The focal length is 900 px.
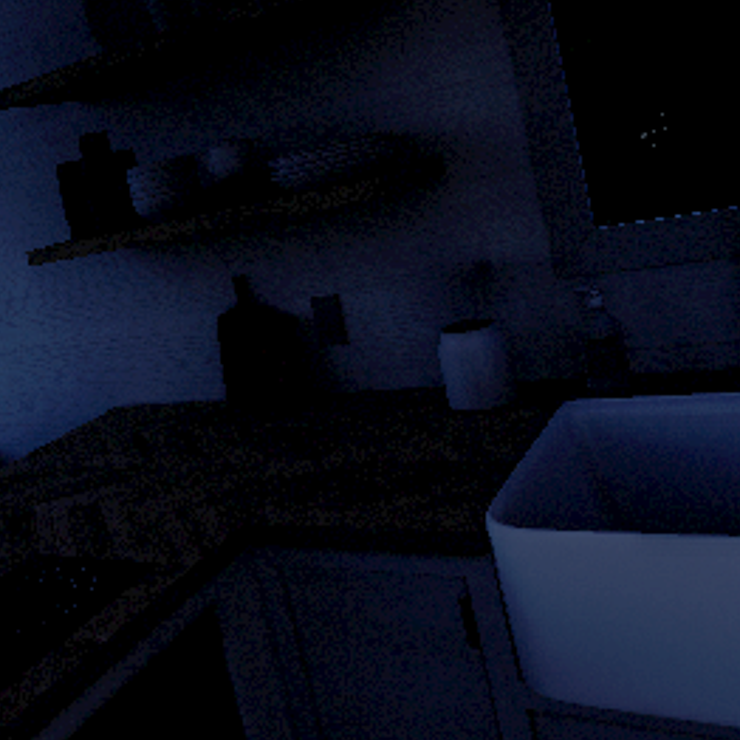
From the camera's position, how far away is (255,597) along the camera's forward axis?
1.80 m

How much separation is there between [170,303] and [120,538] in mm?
995

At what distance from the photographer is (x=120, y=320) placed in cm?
273

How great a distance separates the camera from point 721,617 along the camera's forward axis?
137 cm

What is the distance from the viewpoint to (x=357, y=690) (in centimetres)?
179

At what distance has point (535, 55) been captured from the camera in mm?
1959

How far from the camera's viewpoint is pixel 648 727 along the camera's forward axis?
1.56 metres

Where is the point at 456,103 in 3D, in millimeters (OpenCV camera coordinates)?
(190, -624, 2083)

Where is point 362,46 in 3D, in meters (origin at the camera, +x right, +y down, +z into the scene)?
(-0.02, -0.79, 2.13)

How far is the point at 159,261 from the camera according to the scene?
259cm

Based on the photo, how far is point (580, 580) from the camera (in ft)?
4.71

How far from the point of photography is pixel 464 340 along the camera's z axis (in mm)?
2057

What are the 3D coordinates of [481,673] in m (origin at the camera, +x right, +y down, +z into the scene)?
(0.17, 0.50, 1.66)

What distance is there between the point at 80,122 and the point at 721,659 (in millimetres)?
2102

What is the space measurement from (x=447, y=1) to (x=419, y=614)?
1.30 meters

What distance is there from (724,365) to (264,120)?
48.0 inches

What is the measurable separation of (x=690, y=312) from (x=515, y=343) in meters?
0.39

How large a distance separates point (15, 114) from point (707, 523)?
2190 mm
